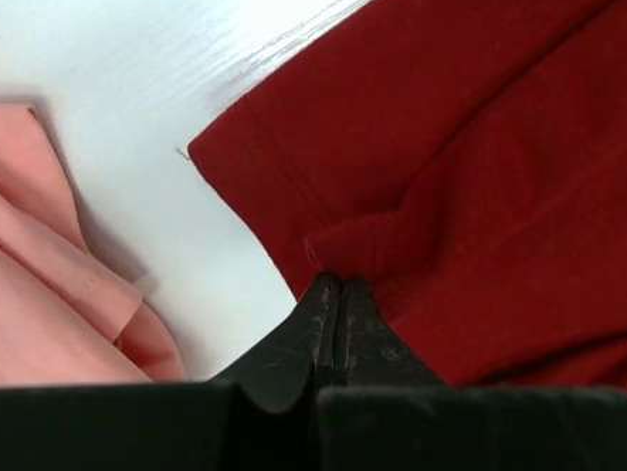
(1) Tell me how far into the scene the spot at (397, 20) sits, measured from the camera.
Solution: 15.9 cm.
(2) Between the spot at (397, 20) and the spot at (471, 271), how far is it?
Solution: 8.9 cm.
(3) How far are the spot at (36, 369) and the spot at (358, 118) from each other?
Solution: 15.3 cm.
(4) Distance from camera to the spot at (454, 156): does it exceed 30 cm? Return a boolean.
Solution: False
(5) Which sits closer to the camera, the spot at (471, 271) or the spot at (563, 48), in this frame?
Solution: The spot at (563, 48).
